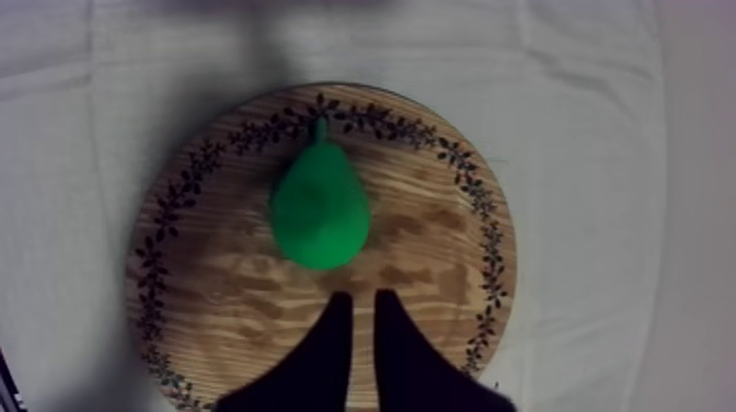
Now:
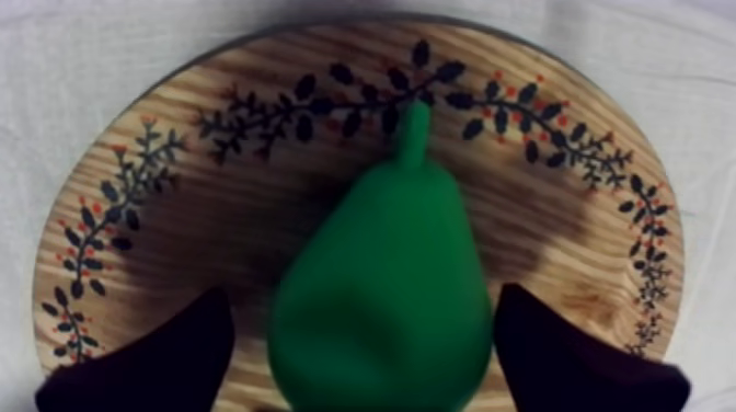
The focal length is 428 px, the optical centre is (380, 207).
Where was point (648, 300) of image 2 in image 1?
[482, 211]
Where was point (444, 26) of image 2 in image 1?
[328, 86]
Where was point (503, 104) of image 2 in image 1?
[360, 115]
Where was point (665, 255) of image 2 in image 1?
[481, 181]
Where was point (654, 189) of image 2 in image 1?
[456, 143]
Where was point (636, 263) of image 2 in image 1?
[462, 187]
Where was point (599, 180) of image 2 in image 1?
[420, 143]
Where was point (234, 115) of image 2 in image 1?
[245, 133]
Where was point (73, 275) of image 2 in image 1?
[160, 226]
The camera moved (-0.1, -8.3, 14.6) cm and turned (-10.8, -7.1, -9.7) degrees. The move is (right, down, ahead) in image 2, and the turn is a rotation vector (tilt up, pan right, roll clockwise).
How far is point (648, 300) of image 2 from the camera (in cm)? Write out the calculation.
Same point in image 1: (482, 211)
Lens distortion: too large to triangulate
Depth by eye ≈ 16.5 cm
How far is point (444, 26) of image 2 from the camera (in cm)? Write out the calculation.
Same point in image 1: (328, 86)
Lens distortion: too large to triangulate
Depth by eye ≈ 11.0 cm
